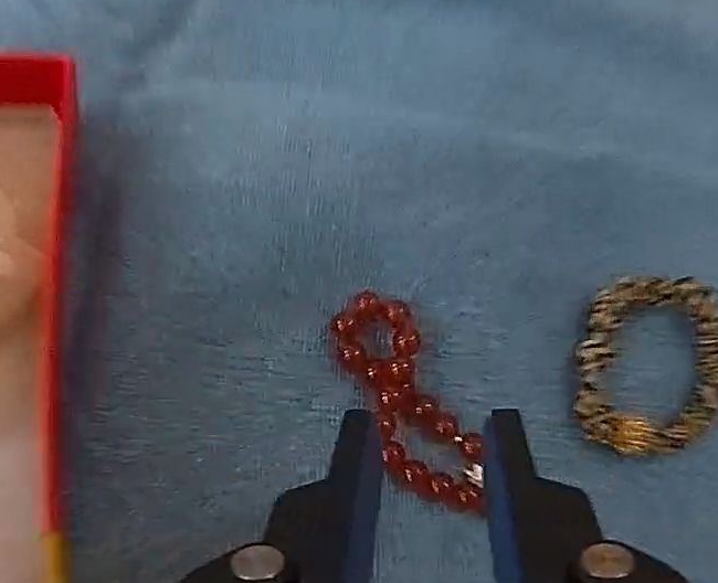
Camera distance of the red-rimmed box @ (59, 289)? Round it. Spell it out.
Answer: six inches
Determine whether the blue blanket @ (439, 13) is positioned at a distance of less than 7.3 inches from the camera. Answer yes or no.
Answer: no
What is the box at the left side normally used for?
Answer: It is normally used for holding or storing things.
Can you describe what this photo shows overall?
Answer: A dark two-fingered gripper reaches over a blue cloth toward a twisted loop of red beads. To the right lies a black and tan banded loop with a gold-coloured section, and part of a red-edged box shows at the left edge.
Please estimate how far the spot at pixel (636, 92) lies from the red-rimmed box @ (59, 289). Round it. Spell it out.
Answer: nine inches
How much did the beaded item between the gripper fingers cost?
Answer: The photo doesn't show its price, so I can't tell.
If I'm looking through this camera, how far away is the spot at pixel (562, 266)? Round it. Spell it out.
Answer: eight inches
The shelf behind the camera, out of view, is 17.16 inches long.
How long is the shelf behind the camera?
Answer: The shelf behind the camera is 17.16 inches long.
